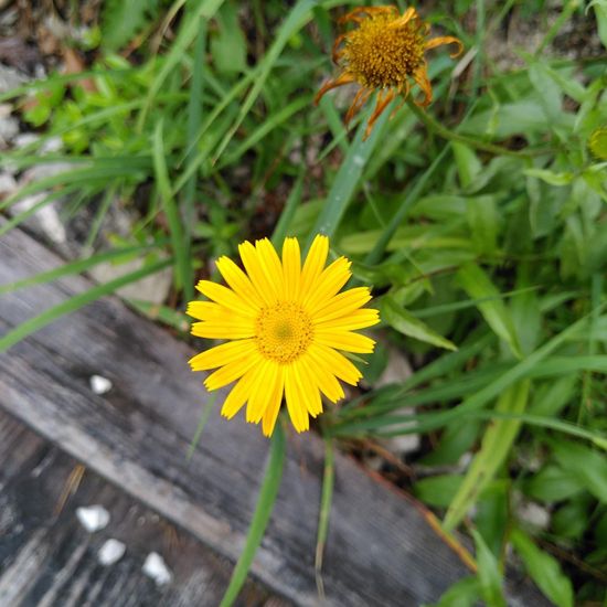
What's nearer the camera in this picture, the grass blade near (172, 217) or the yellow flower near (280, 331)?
I'd say the yellow flower.
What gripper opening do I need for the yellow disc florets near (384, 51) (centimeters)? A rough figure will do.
Just about 2 cm.
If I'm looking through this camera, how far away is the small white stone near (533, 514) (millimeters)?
307 mm or so.
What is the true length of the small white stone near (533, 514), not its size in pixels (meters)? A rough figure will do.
It's 0.01 m long.
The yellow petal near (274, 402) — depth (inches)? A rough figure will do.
Approximately 9 in.
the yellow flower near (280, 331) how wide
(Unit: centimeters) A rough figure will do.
About 5 cm across.
